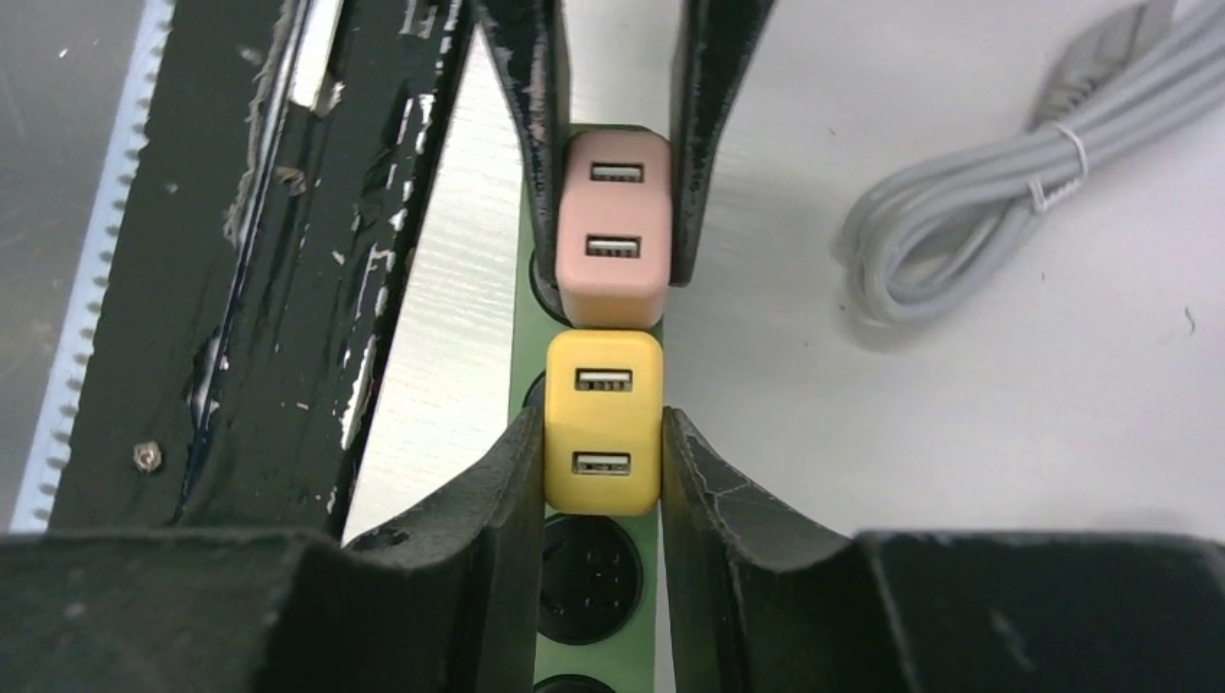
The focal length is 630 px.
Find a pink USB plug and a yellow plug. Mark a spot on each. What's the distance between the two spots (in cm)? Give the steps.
Pink USB plug: at (614, 217), depth ≈ 14.1 cm
Yellow plug: at (605, 364), depth ≈ 13.2 cm
Offset in the image plane ≈ 3.3 cm
Depth offset = 14.1 − 13.2 = 0.9 cm
Straight-line distance = √(offset in the image plane² + depth offset²) = √(3.3² + 0.9²) = 3.4 cm
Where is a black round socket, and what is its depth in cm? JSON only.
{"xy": [592, 562], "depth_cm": 18.1}
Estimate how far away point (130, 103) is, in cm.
25.5
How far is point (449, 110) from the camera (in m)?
0.255
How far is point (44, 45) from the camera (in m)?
0.256
